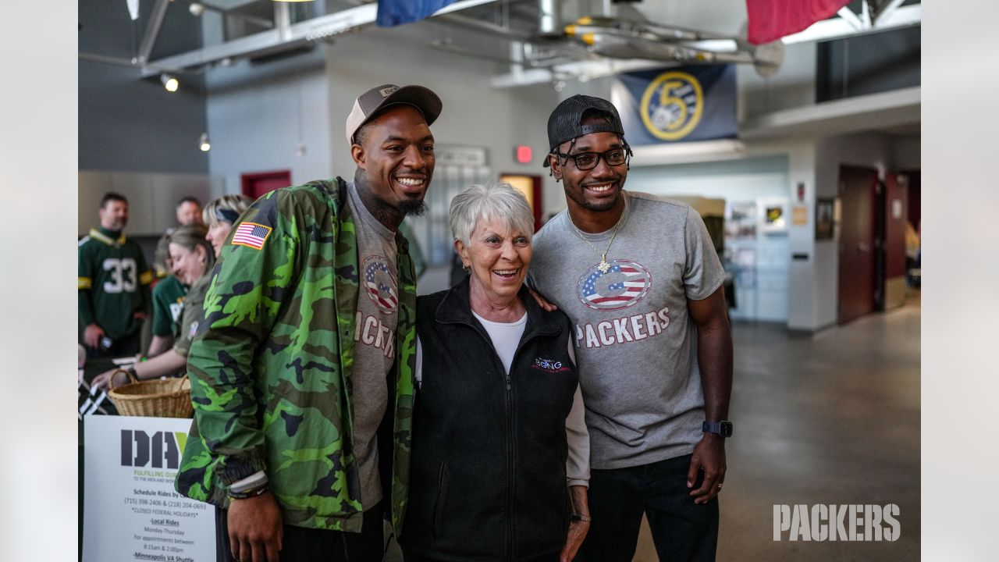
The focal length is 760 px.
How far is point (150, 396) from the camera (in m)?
2.908
